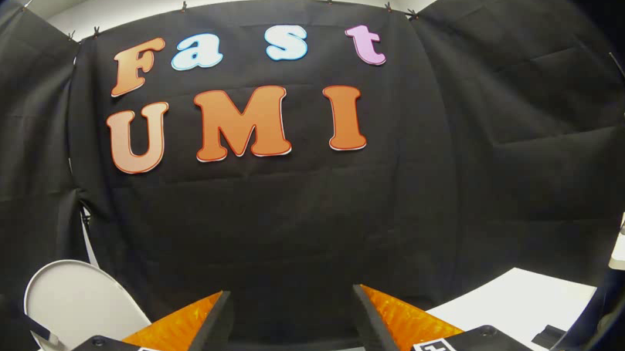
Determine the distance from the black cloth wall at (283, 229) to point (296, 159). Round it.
Approximately 0.35 metres.
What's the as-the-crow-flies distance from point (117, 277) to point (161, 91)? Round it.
Approximately 1.23 metres.
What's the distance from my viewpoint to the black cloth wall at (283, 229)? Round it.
Approximately 1.06 metres.
